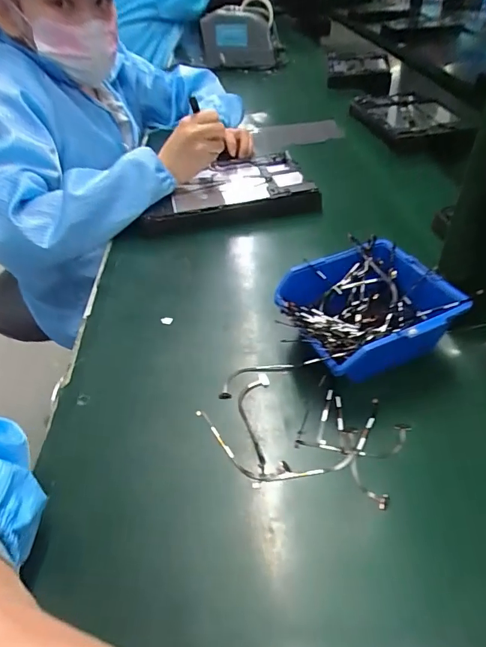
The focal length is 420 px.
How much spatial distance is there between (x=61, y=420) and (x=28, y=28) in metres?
0.592

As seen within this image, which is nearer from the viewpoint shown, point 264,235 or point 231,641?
point 231,641

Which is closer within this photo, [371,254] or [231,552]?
[231,552]

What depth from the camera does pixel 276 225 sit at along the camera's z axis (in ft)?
1.880

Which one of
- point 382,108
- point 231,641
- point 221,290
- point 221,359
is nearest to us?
point 231,641

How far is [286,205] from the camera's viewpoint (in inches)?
22.47

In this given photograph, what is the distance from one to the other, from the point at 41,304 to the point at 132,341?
48.8 centimetres

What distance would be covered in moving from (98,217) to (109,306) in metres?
0.131

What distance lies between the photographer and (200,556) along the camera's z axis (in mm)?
269

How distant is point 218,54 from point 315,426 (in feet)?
4.998

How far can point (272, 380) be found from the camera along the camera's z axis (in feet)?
1.200

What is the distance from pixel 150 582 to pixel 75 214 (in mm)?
421

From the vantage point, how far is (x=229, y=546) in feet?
0.886

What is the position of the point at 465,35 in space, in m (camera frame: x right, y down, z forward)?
(0.755, -0.979, 1.419)

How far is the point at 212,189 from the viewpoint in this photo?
0.606 metres

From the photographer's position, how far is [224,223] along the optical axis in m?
0.566

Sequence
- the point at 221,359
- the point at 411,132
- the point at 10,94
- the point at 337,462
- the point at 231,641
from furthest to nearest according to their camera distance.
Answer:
the point at 411,132
the point at 10,94
the point at 221,359
the point at 337,462
the point at 231,641

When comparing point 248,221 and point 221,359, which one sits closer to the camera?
point 221,359

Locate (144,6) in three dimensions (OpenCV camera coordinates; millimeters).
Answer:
(-365, -1183, 1556)

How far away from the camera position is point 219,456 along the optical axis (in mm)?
314

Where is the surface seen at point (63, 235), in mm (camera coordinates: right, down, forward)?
(-224, -110, 524)

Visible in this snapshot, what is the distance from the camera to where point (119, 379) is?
379mm

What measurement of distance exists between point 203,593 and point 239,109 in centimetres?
82.9
